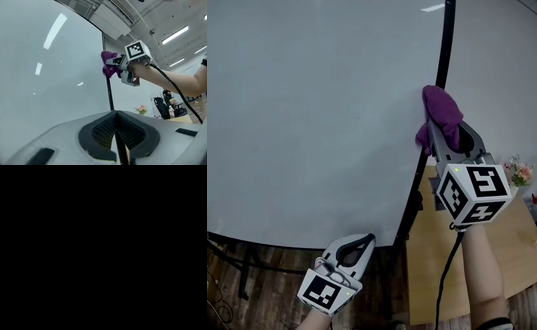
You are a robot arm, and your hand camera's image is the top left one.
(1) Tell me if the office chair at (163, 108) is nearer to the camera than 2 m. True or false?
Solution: true
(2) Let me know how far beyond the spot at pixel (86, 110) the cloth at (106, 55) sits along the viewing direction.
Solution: 0.11 m
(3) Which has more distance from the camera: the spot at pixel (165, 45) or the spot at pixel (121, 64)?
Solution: the spot at pixel (165, 45)
